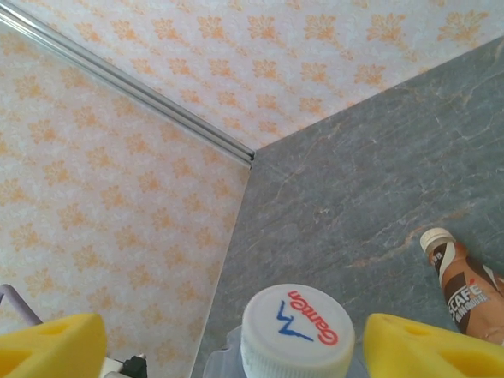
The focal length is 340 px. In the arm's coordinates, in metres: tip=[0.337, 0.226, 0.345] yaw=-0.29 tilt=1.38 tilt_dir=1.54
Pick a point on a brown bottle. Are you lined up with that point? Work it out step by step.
Brown bottle: at (462, 287)
Spot straight below the gripper: right of the picture
Offset right in the picture ~ -0.018 m
Offset up in the picture ~ 0.119 m
Picture right, in the arm's axes = (cos(yaw), sin(yaw)) = (cos(-0.29), sin(-0.29)) = (0.958, -0.286)
Picture up, in the arm's axes = (-sin(yaw), cos(yaw)) = (0.286, 0.958)
Move = offset right * picture right + offset up * picture up = -0.018 * (0.958, -0.286) + 0.119 * (0.286, 0.958) = (0.017, 0.119) m
Target = tip + move = (0.337, 0.226) + (0.017, 0.119) = (0.354, 0.345) m
Length of the move = sqrt(0.017**2 + 0.119**2) = 0.120 m
Lined up (within 0.02 m)? 0.120 >= 0.02, so no
